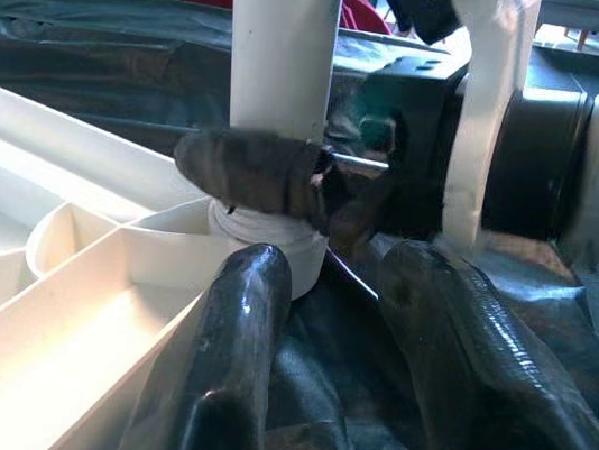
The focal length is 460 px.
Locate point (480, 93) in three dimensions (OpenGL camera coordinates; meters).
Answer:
(0.046, 0.033, -0.116)

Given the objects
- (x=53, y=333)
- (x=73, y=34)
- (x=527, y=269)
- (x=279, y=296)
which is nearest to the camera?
(x=279, y=296)

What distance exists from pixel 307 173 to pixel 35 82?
10.67 inches

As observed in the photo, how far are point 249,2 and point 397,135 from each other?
0.204 ft

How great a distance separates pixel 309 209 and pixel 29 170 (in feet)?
0.571

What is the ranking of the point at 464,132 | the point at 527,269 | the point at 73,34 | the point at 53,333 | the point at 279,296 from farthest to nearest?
the point at 73,34, the point at 527,269, the point at 53,333, the point at 464,132, the point at 279,296

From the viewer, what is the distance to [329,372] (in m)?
0.166

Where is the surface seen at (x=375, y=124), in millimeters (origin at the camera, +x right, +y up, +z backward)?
(24, 31, -143)

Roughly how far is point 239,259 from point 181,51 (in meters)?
0.333

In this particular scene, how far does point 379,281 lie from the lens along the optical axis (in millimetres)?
104

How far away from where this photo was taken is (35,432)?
132 mm

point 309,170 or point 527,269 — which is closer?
point 309,170

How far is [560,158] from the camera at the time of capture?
0.118 m

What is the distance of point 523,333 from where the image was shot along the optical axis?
0.064 m

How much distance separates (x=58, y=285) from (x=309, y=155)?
0.096 metres

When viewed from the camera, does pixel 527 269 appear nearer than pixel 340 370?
No

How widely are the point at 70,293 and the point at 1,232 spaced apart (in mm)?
70

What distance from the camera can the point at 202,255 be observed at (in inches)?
6.92

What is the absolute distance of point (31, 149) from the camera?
0.249 meters

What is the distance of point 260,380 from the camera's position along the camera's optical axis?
63 mm

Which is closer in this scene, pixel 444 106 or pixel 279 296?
pixel 279 296

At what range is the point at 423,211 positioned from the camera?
139 mm

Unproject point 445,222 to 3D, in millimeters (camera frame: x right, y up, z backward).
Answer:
(42, 1, -131)
